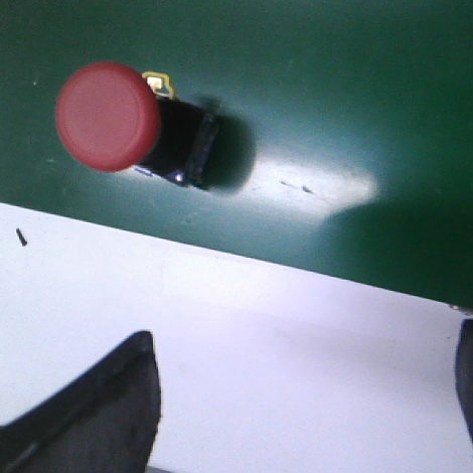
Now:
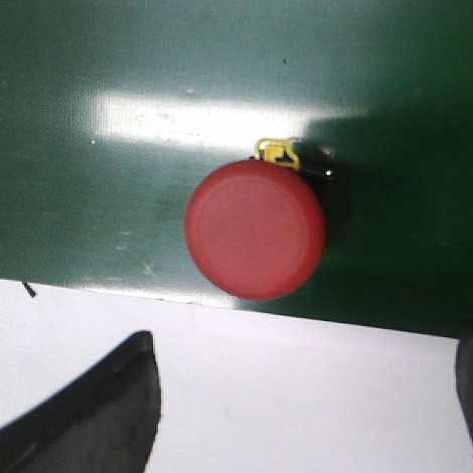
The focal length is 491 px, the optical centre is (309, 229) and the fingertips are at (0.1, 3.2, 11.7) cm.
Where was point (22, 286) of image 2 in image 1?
[16, 235]
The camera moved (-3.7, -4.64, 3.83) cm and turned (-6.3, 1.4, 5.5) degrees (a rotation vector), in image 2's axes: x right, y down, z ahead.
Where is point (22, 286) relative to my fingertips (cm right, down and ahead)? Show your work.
Same point in image 1: (16, 235)
Lens distortion: small
With the camera's turn undone = (16, 235) rotated by (6.3, -1.4, -5.5) degrees = (-2, 210)
Disparity in y = 210 − 286 = -76 px
Pixels from centre = 210 − 229 = -19 px
Depth = (focal length × move down − pixels from centre × move ahead) ÷ disparity = (491 × (-4.64) − (-19) × 3.83) ÷ (-76) = (-2278.24 − (-72.77)) ÷ (-76) = -2205.47 ÷ (-76) = 29.0 cm
Right of the camera ≈ -16.7 cm
Down from the camera ≈ 3.3 cm
From the fingertips = (right, down, depth) − fingertips = (-16.7, 3.3, 29.0) − (0.1, 3.2, 11.7) = (-16.8, 0.1, 17.3) cm
Between the fingers? no
